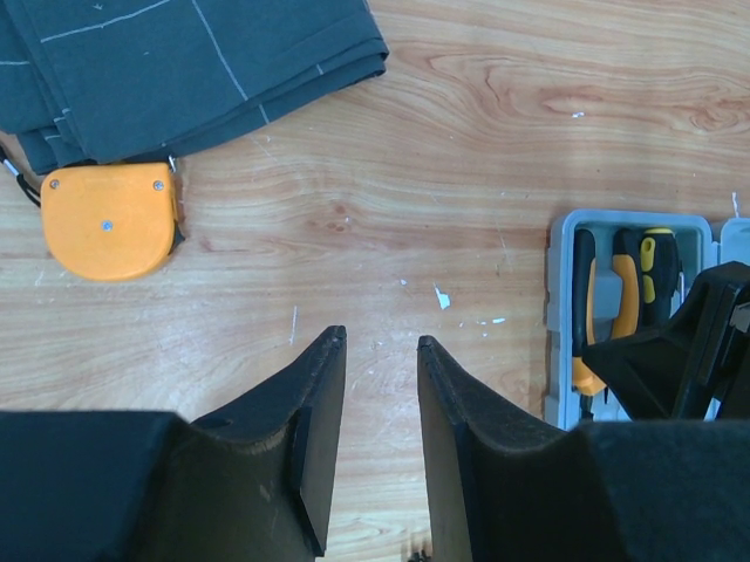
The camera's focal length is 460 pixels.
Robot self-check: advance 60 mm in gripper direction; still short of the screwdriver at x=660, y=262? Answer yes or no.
Yes.

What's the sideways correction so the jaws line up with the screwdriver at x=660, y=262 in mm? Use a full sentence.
Seen from the wrist camera, the screwdriver at x=660, y=262 is offset from the fingertips by 181 mm to the right.

